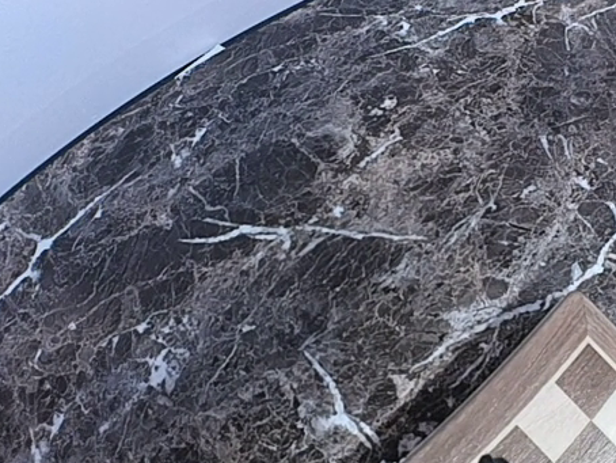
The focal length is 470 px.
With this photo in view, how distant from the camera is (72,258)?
1.104 feet

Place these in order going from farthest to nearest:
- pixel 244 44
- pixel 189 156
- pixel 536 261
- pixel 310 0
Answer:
pixel 310 0 → pixel 244 44 → pixel 189 156 → pixel 536 261

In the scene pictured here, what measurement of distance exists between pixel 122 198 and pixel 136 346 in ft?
0.414

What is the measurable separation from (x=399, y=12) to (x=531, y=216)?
0.831 feet

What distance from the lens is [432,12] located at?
1.376 feet

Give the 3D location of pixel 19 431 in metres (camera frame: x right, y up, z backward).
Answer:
(-0.211, -0.142, -0.273)

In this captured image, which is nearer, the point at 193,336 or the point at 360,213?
the point at 193,336

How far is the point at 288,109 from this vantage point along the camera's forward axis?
37.7 cm

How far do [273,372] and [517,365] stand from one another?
0.141m

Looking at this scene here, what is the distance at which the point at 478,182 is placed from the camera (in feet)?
1.034

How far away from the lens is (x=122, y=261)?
1.075 ft

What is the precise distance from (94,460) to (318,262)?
0.659 ft

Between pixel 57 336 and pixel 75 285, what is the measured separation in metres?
0.041

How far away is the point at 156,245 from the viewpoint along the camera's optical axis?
12.99 inches

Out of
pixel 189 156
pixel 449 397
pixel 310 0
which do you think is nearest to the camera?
pixel 449 397

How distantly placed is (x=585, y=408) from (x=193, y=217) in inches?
11.20

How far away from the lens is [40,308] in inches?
12.56

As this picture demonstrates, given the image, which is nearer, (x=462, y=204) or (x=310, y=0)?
(x=462, y=204)

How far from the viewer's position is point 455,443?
20.5 centimetres

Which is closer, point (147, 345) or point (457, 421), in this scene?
point (457, 421)

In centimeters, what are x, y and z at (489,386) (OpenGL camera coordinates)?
(9.1, -7.9, -21.5)

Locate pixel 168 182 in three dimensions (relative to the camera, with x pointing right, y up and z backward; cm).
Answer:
(-11.0, 3.9, -35.7)

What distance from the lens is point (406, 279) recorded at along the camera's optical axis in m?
0.289
